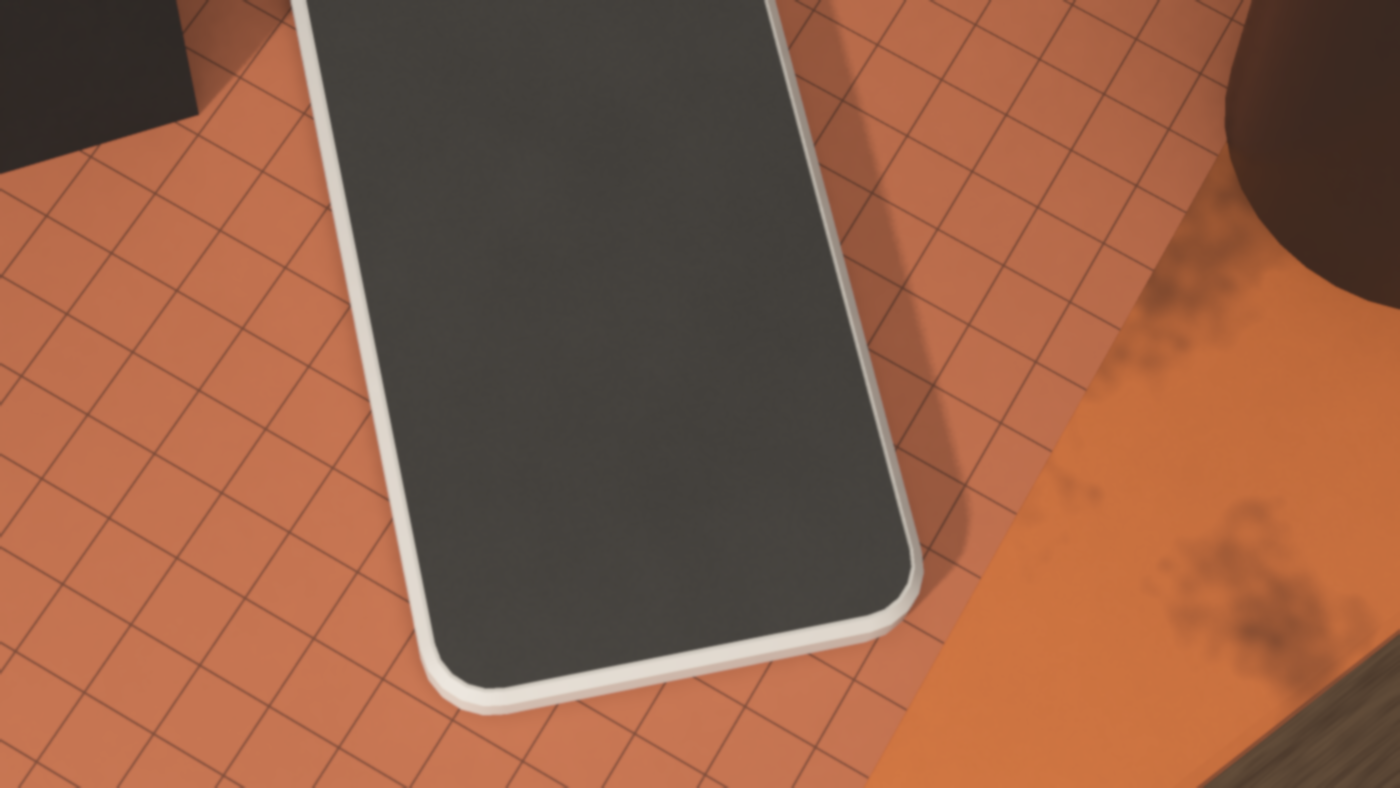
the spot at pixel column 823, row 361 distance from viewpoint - 0.398 m
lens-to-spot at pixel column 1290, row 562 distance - 0.402 m
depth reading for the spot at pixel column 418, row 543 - 0.383 m
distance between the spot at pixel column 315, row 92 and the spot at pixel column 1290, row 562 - 0.160 m
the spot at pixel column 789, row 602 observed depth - 0.384 m
